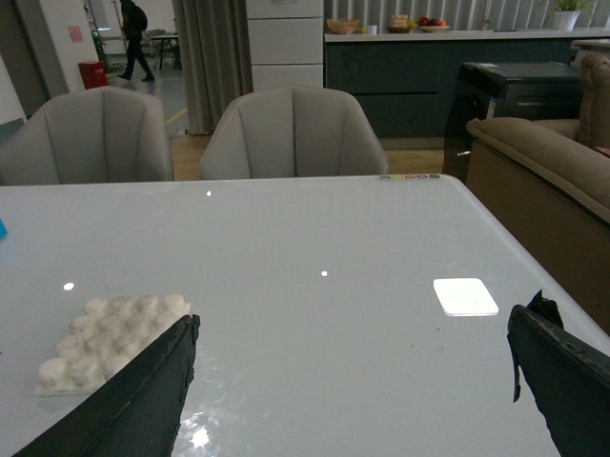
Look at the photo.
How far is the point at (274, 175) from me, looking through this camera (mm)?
About 975mm.

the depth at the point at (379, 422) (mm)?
About 358mm.

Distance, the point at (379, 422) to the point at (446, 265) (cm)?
About 29.1cm.

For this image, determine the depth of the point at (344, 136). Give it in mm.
About 951mm.

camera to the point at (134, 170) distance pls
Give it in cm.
About 101.1cm.

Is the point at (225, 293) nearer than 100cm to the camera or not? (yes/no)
Yes.

